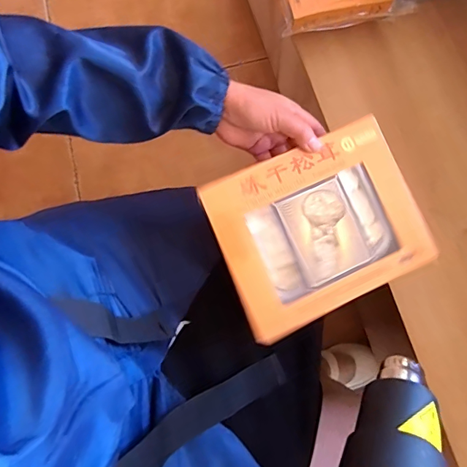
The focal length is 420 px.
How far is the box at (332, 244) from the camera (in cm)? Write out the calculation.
Edge pixels: (228, 272), (411, 193)
Actual size ~ 19.9 cm
Size in pixels = sqrt((411 - 228)**2 + (272 - 193)**2) = 199 px
Distance from the camera = focal length * actual size / size in pixels = 420 * 19.9 / 199 = 42.0 cm
